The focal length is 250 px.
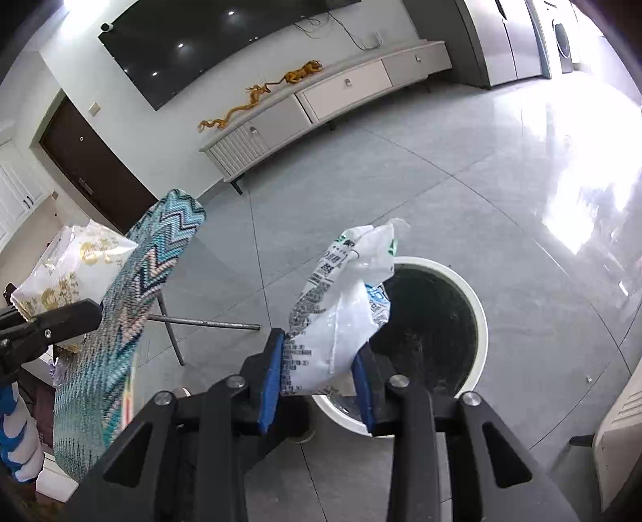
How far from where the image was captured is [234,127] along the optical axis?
1160mm

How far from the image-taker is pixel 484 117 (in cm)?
86.2

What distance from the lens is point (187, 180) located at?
5.039 ft

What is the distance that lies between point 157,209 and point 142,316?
0.31 meters

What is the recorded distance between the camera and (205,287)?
1033 millimetres

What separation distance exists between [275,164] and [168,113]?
847 mm

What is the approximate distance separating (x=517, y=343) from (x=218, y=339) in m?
0.89

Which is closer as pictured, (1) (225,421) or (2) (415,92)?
(1) (225,421)

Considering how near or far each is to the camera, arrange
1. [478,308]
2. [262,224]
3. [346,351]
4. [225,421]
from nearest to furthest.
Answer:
1. [225,421]
2. [346,351]
3. [478,308]
4. [262,224]

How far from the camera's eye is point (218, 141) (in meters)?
1.18

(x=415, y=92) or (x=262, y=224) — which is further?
(x=415, y=92)

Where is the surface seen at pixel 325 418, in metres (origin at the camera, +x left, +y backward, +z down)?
(-0.017, -0.498, 0.341)

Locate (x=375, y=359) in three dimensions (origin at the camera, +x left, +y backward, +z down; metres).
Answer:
(-0.023, -0.094, 0.036)

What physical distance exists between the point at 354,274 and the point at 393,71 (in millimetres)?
1669

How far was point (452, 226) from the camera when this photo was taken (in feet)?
2.08

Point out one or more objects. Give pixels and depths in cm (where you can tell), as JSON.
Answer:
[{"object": "white printed wrapper", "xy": [337, 313], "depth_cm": 10.9}, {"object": "cream bag", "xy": [68, 273]}, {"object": "white TV cabinet", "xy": [321, 100], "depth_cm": 119.8}]

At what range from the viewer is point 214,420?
2.29 inches

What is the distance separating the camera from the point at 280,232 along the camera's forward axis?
1002 millimetres
